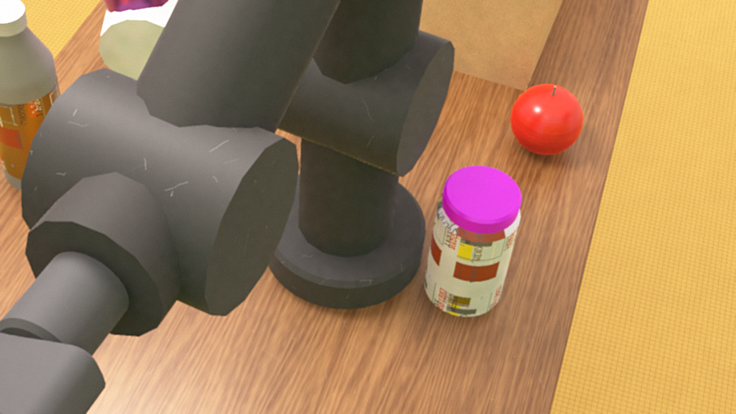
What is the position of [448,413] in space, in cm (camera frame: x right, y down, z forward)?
(5.9, 15.2, 81.4)

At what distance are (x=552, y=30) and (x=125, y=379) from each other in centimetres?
56.5

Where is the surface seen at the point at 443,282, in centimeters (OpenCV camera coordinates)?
(5.8, 5.8, 84.7)

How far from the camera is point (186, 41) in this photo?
554 mm

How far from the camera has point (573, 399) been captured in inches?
66.16

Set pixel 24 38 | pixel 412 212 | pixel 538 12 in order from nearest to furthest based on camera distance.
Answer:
1. pixel 24 38
2. pixel 412 212
3. pixel 538 12

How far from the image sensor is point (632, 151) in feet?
6.716

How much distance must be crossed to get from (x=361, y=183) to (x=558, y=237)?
8.61 inches

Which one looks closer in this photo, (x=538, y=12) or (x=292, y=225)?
(x=292, y=225)

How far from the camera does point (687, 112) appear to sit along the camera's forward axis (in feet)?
6.981

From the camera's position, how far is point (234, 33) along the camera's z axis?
55.1 centimetres

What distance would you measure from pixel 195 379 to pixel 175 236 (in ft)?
1.024

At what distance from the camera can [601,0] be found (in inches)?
45.56

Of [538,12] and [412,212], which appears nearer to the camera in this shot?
[412,212]

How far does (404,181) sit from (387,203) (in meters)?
0.134

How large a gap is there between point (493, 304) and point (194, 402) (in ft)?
0.798

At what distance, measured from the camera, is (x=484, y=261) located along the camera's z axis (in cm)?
81.5

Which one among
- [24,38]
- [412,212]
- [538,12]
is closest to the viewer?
[24,38]

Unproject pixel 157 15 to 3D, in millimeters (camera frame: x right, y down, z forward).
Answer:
(-168, -153, 882)

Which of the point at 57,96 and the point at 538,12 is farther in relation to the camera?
the point at 538,12

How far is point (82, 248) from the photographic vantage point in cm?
52.2

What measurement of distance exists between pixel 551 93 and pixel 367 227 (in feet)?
0.774

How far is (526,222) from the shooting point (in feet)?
3.098
